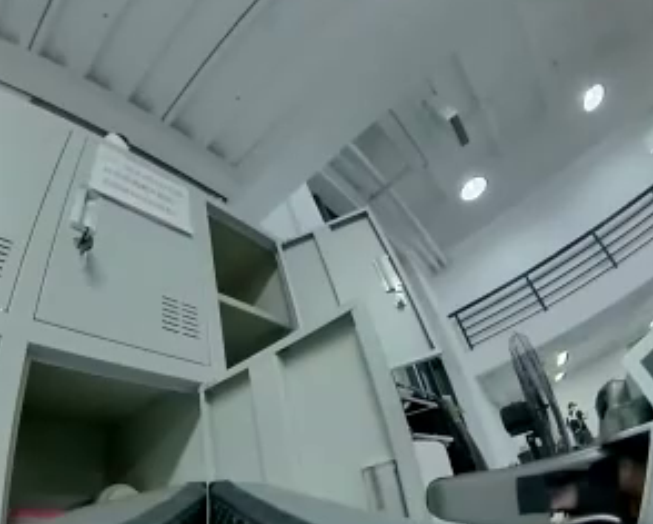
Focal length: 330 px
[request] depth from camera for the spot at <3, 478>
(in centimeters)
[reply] 15.9 centimeters
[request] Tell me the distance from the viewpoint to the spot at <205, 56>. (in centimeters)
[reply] 146.0 centimeters
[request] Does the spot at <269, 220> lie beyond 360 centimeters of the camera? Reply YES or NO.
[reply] NO
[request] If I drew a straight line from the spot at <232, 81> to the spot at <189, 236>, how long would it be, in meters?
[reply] 1.326 meters
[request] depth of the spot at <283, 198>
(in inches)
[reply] 76.8 inches
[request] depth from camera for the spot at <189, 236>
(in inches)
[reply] 24.2 inches
